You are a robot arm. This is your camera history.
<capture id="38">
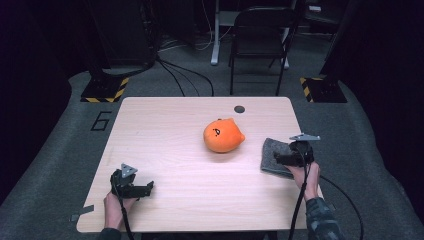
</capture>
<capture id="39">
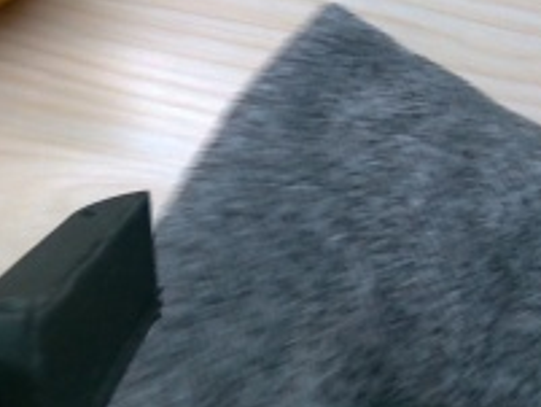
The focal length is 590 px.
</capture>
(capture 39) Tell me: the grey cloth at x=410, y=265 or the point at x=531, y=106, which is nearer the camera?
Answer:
grey cloth at x=410, y=265
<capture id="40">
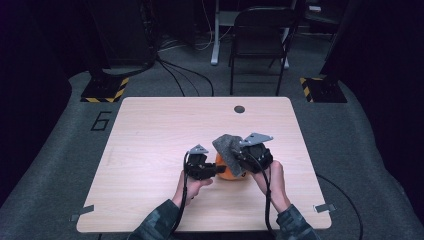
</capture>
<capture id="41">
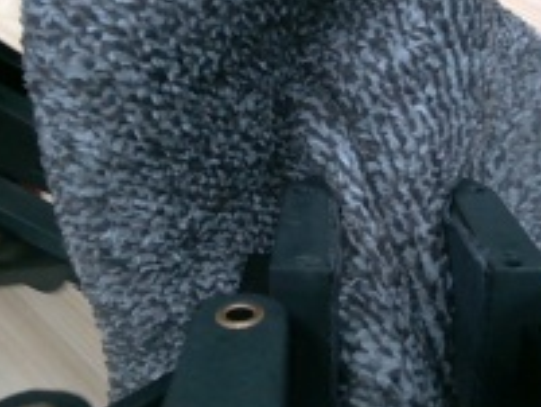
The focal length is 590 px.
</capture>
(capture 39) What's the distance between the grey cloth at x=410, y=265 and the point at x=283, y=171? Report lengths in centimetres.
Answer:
4.2
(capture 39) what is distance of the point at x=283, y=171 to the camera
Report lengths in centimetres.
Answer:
16.0
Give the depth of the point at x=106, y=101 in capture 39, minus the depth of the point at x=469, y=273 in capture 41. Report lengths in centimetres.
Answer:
12.8
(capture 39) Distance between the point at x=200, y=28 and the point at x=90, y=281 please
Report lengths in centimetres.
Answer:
16.0
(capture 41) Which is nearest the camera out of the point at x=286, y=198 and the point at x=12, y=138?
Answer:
point at x=286, y=198
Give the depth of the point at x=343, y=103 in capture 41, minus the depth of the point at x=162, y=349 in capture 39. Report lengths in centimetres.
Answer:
-5.6
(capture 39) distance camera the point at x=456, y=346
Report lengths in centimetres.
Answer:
13.8
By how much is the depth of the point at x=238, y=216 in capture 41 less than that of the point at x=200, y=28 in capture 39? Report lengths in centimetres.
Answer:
11.8
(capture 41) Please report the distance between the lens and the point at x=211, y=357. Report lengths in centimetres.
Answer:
6.5
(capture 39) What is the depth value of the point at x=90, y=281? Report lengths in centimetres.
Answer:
7.6
